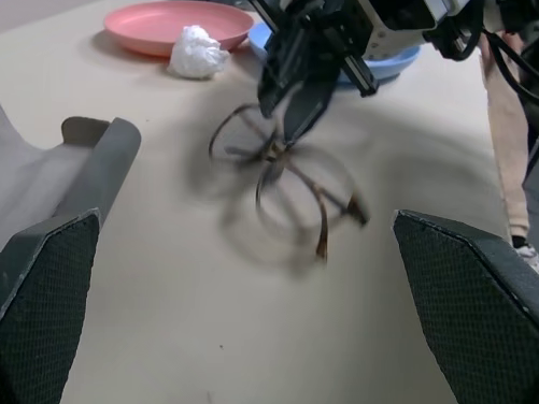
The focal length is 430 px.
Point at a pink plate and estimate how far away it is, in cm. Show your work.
Pixel: (161, 17)
Edges: (109, 33), (253, 21)
Apparent size = √((253 - 109)² + (33 - 21)²) = 144 px
True size ≈ 19.2 cm
Distance = focal length × true size / apparent size = 430 × 19.2 / 144 = 57.3 cm
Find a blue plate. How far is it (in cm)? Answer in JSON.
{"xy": [389, 68], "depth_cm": 44.0}
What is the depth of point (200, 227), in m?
0.26
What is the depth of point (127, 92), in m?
0.43
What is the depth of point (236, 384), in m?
0.17
